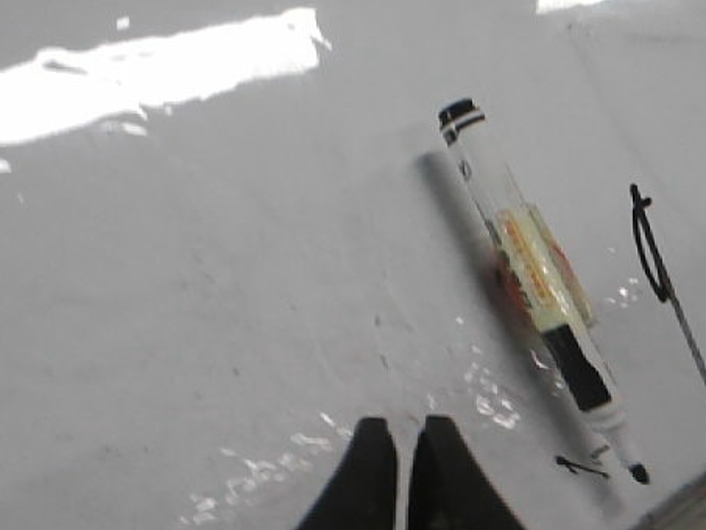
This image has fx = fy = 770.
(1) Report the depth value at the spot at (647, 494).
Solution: 10.3 inches
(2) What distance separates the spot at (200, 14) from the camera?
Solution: 9.6 inches
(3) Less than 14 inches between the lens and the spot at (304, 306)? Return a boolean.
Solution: True
